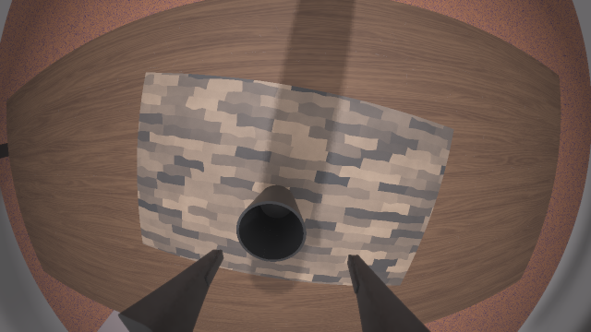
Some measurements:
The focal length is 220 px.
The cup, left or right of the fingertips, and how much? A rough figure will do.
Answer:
left by 3 centimetres
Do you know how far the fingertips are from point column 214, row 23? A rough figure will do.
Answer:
~32 centimetres
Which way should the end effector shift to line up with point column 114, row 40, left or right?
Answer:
left
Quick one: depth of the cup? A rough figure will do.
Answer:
~29 centimetres
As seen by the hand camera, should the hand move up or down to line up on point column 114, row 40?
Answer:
up
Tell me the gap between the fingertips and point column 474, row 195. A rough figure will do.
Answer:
~41 centimetres
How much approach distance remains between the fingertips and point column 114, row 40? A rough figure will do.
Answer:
~19 centimetres
